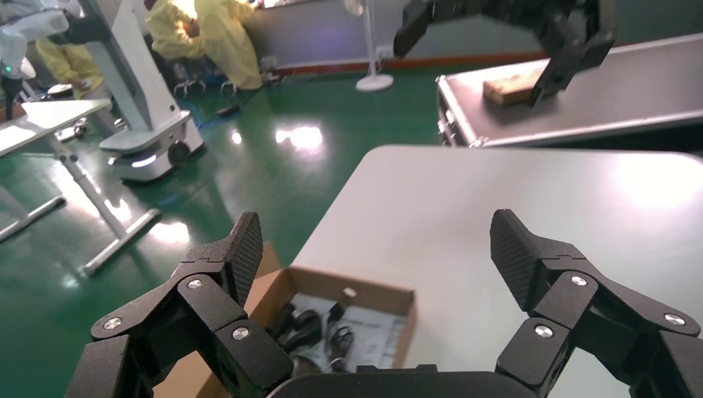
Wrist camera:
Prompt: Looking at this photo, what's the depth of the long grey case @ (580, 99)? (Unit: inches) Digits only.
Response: 55.3

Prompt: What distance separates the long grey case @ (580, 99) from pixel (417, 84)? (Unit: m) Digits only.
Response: 2.048

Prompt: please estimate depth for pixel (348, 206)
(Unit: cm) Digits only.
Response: 63.8

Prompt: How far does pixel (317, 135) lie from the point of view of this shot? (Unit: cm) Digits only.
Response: 266.9

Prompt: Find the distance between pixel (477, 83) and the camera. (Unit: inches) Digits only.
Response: 64.5

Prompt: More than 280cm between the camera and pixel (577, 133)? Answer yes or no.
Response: no

